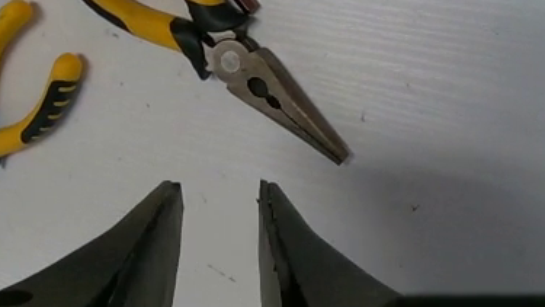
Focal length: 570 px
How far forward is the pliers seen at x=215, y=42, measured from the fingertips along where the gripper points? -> Roughly 0.093 meters ahead of the tips.
